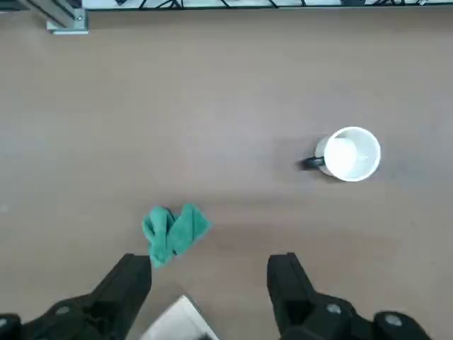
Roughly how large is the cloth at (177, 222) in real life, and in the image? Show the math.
Real span: about 12.7 cm
Edge pixels: (148, 247), (196, 206)
Span in pixels = sqrt((196 - 148)^2 + (247 - 206)^2) = 63 px
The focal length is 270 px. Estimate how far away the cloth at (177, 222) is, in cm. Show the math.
Distance = focal length * real span / span in pixels = 270 * 12.7 / 63 = 54.4 cm
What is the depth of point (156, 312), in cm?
59.2
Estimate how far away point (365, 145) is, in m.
0.496
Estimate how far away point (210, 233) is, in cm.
57.8
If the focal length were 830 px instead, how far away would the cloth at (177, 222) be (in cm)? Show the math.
Distance = focal length * real span / span in pixels = 830 * 12.7 / 63 = 167.3 cm
